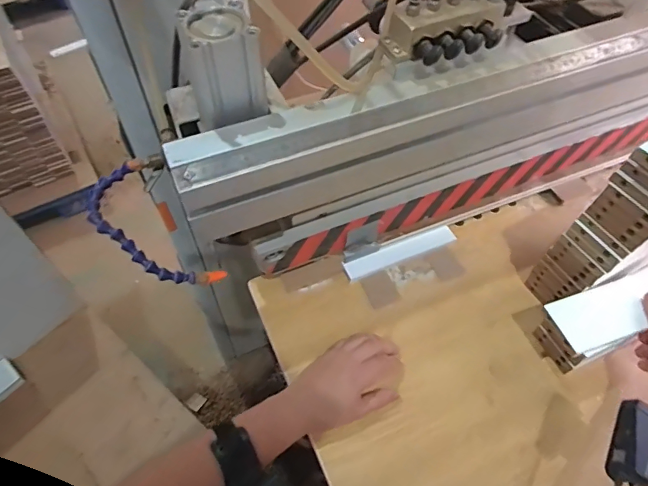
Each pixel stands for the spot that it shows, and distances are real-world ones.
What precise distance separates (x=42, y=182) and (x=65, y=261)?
13.23 inches

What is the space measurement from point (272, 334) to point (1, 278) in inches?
21.35

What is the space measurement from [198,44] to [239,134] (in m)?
0.09

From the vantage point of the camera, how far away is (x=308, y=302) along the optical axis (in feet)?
1.98

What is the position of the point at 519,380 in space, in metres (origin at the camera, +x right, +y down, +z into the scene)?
(0.230, 0.161, 0.542)

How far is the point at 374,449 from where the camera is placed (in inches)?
19.99

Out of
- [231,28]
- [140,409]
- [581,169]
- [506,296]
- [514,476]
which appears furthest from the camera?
[140,409]

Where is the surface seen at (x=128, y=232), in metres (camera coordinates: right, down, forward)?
(-0.784, -0.043, 1.813)

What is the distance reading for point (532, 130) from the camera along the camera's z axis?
58.5 cm

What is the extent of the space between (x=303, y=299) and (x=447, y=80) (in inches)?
12.39

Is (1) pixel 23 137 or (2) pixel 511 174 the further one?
(1) pixel 23 137

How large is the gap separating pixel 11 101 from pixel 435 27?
1.56 metres

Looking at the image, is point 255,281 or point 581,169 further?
point 581,169

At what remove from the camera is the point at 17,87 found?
4.794ft

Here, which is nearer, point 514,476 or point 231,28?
point 231,28

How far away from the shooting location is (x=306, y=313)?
23.38 inches

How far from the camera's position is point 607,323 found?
1.683ft

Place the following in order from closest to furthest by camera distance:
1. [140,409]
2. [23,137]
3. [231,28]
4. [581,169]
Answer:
[231,28] → [581,169] → [140,409] → [23,137]

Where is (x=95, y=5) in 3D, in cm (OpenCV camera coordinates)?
(-27.3, -28.4, 54.2)

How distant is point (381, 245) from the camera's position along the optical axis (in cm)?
62.9

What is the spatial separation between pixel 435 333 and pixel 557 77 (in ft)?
1.08

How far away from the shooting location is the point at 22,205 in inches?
70.08

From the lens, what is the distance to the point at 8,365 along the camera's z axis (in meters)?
0.89
